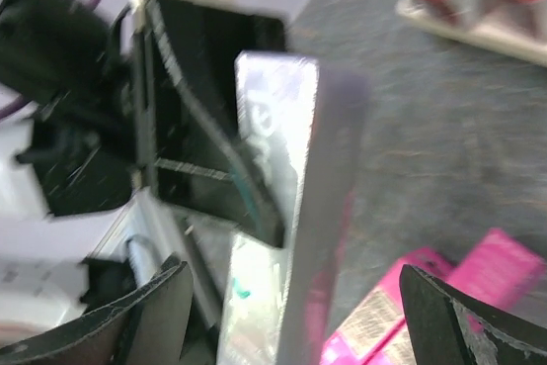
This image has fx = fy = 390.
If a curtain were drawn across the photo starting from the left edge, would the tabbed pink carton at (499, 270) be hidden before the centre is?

no

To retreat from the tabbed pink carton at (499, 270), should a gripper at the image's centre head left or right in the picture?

left

